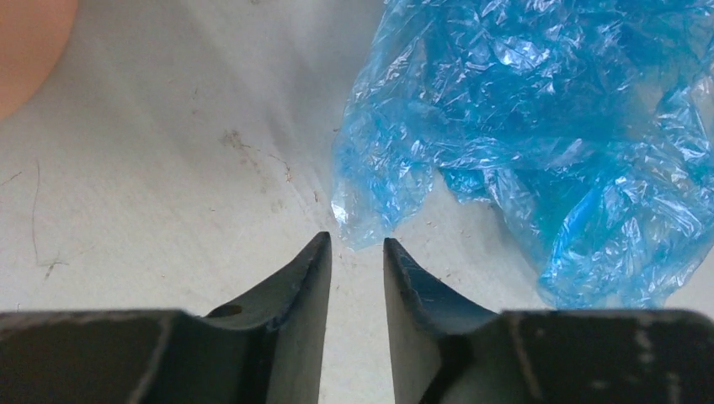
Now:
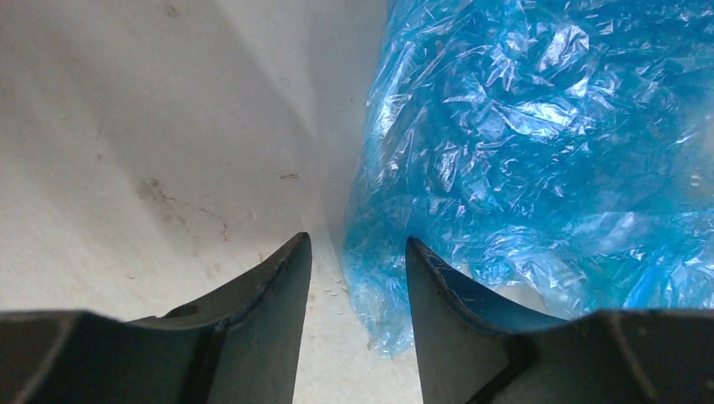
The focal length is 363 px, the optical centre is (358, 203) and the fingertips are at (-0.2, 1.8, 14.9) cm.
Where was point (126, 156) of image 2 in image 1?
[214, 111]
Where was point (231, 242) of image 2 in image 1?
[292, 182]
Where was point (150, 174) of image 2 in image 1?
[231, 126]
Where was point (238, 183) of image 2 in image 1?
[299, 134]
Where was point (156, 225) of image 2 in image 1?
[234, 167]
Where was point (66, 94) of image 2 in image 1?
[172, 63]
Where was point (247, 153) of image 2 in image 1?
[306, 110]
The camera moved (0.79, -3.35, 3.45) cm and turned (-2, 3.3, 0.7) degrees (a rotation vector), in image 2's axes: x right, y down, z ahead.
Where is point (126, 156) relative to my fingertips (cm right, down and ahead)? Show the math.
Same point in image 1: (214, 111)
Lens distortion: small
Without the rotation = (214, 111) rotated by (2, -3.3, -0.7) degrees = (186, 97)
Disparity in x = 186 − 126 = 60 px
Pixels from centre = 186 − 358 = -172 px
Depth = (focal length × move right − pixels from centre × move ahead) ÷ disparity = (363 × 0.79 − (-172) × 3.45) ÷ 60 = (286.77 − (-593.4)) ÷ 60 = 880.17 ÷ 60 = 14.7 cm
Right of the camera = (x − centre x) × depth ÷ focal length = (126 − 358) × 14.7 ÷ 363 = -9.4 cm
Down from the camera = (y − centre y) × depth ÷ focal length = (156 − 203) × 14.7 ÷ 363 = -1.9 cm
Offset = (right, down, depth) − fingertips = (-9.4, -1.9, 14.7) − (-0.2, 1.8, 14.9) = (-9.2, -3.7, -0.2) cm
Between the fingers? no
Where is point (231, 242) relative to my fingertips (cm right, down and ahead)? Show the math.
Same point in image 1: (292, 182)
Lens distortion: small
Without the rotation = (292, 182) rotated by (2, -3.3, -0.7) degrees = (270, 170)
Disparity in y = 170 − 242 = -72 px
Pixels from centre = 170 − 203 = -33 px
Depth = (focal length × move down − pixels from centre × move ahead) ÷ disparity = (363 × (-3.35) − (-33) × 3.45) ÷ (-72) = (-1216.05 − (-113.85)) ÷ (-72) = -1102.2 ÷ (-72) = 15.3 cm
Right of the camera = (x − centre x) × depth ÷ focal length = (231 − 358) × 15.3 ÷ 363 = -5.4 cm
Down from the camera = (y − centre y) × depth ÷ focal length = (242 − 203) × 15.3 ÷ 363 = 1.6 cm
Offset = (right, down, depth) − fingertips = (-5.4, 1.6, 15.3) − (-0.2, 1.8, 14.9) = (-5.2, -0.2, 0.4) cm
Between the fingers? no
